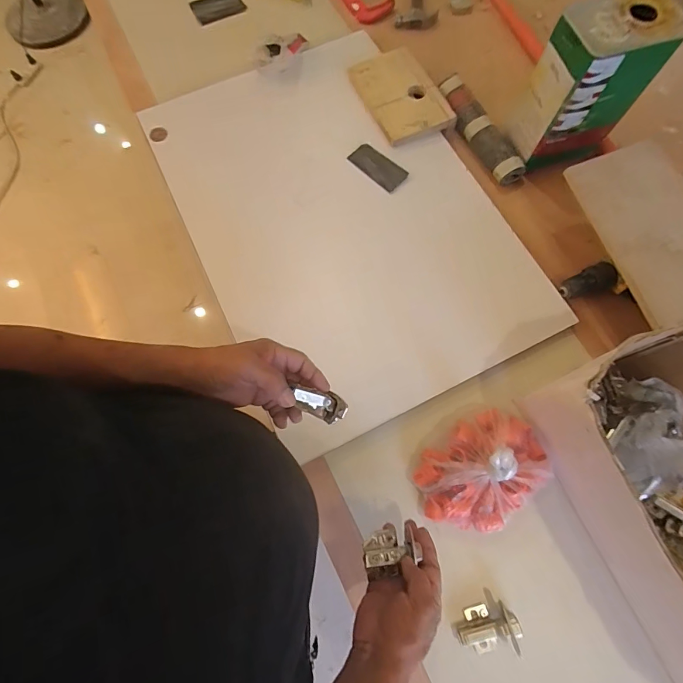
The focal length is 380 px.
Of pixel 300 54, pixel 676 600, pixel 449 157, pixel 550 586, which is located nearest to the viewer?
pixel 676 600

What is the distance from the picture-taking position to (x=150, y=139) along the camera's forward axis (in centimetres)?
73.8

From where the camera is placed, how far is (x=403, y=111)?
2.430 ft

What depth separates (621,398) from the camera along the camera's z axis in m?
0.568

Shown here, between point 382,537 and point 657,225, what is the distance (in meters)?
0.612

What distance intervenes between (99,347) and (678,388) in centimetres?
72.3

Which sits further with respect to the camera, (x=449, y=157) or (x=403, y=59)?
(x=403, y=59)

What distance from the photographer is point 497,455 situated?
1.585ft

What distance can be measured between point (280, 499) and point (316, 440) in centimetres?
25.4

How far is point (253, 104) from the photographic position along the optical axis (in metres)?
0.769

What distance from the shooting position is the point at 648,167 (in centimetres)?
57.8

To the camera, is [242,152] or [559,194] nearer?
[559,194]

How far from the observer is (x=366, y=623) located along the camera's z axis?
1.320 ft

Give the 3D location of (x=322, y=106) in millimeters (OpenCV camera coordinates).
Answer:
(-38, -466, 761)

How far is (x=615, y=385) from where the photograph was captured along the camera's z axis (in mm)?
574

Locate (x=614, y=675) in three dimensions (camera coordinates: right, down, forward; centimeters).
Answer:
(35.6, 43.4, 49.8)

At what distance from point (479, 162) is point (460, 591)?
0.725 m

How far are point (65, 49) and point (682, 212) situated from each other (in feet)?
7.945

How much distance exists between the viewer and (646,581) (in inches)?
18.94

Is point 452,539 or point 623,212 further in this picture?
point 623,212

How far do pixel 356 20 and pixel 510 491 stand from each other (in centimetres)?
104.8

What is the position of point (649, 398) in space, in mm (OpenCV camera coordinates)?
(445, 82, 553)

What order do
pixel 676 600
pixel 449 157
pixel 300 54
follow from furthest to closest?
pixel 300 54, pixel 449 157, pixel 676 600
